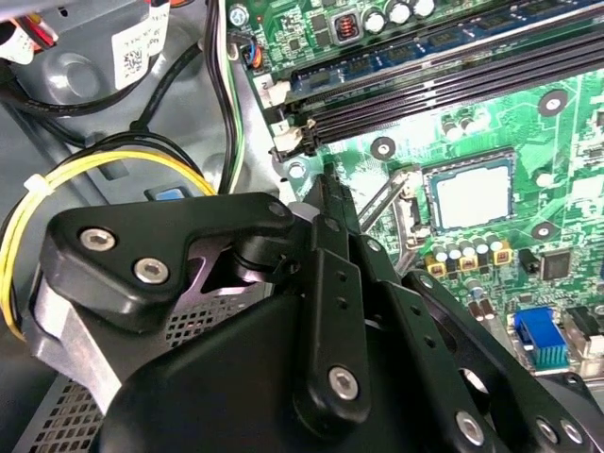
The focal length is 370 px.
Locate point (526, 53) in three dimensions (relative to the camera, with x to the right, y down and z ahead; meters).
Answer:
(0.090, -0.068, 0.147)

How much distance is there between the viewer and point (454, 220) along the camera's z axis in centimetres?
19.5

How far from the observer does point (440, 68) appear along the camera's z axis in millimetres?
156

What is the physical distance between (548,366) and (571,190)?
0.116 m

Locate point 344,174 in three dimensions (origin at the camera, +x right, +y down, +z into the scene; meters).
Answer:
(0.022, -0.025, 0.189)

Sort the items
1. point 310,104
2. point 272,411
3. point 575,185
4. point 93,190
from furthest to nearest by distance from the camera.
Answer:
point 93,190
point 575,185
point 310,104
point 272,411

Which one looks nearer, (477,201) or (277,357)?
(277,357)

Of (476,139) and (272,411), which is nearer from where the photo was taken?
(272,411)

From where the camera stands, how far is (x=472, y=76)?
154 mm

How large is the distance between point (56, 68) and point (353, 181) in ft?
0.495

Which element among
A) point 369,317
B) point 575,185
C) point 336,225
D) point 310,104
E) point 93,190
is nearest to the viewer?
point 369,317

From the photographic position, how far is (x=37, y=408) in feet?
0.474

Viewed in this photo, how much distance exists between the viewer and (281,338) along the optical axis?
75 mm

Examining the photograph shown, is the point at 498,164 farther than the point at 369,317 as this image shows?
Yes

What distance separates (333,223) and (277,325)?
5.4cm

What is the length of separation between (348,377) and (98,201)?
0.647ft

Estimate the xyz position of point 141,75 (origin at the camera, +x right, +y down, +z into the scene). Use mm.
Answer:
(-39, -37, 91)

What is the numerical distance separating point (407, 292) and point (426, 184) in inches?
3.93

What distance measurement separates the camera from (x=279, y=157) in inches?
6.64

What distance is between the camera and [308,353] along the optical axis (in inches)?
2.64

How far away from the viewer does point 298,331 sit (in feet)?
0.256

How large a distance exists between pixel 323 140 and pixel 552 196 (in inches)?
4.89

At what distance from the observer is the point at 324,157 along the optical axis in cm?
18.3
